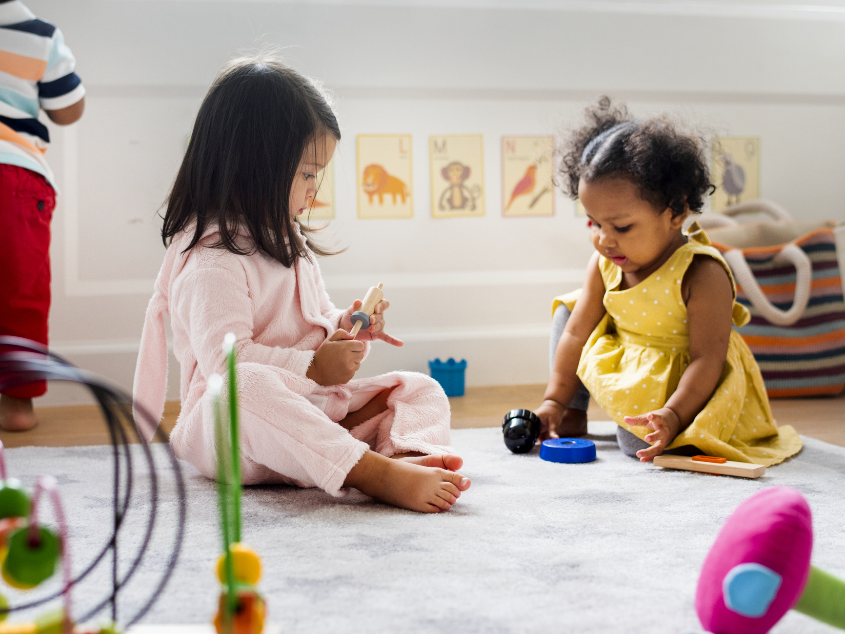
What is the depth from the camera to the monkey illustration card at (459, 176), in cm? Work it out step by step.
Edges: (455, 134), (458, 217)
Real size parallel to the image plane ≈ 18.3 cm
Size in pixels = √((458 - 455)² + (217 - 134)²) = 83 px
Focal length ≈ 850 px
Depth = focal length · real size / size in pixels = 850 · 18.3 / 83 = 187.4 cm
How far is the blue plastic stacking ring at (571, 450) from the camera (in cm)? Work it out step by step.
Edges: (539, 450), (595, 450)
Real size parallel to the image plane ≈ 7.6 cm
Size in pixels = 595 - 539 = 56 px
Depth = focal length · real size / size in pixels = 850 · 7.6 / 56 = 115.4 cm
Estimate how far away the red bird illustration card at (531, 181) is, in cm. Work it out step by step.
Edges: (529, 135), (528, 216)
Real size parallel to the image plane ≈ 18.0 cm
Size in pixels = √((529 - 528)² + (216 - 135)²) = 81 px
Depth = focal length · real size / size in pixels = 850 · 18.0 / 81 = 188.9 cm
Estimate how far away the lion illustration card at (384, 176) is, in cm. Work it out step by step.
Edges: (383, 134), (385, 218)
Real size parallel to the image plane ≈ 18.3 cm
Size in pixels = √((385 - 383)² + (218 - 134)²) = 84 px
Depth = focal length · real size / size in pixels = 850 · 18.3 / 84 = 185.2 cm
